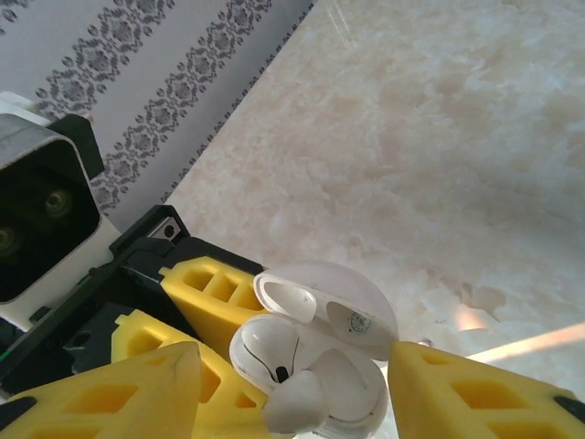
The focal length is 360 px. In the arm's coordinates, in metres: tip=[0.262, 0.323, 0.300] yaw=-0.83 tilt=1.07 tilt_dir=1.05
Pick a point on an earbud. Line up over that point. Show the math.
Earbud: at (297, 406)
Spot straight below the gripper: (307, 363)
Offset right in the picture ≈ 0.001 m
Offset up in the picture ≈ -0.012 m
Picture right, in the arm's axes = (cos(yaw), sin(yaw)) = (cos(-0.83), sin(-0.83)) = (0.675, -0.738)
Picture up, in the arm's axes = (-sin(yaw), cos(yaw)) = (0.738, 0.675)
Move = offset right × picture right + offset up × picture up = 0.001 × (0.675, -0.738) + (-0.012) × (0.738, 0.675) = (-0.008, -0.009) m
Goal = tip + move = (0.262, 0.323) + (-0.008, -0.009) = (0.254, 0.314) m
Length of the move = √((-0.008)² + (-0.009)²) = 0.012 m
Lined up already (within 0.02 m)? 0.012 < 0.02, so yes
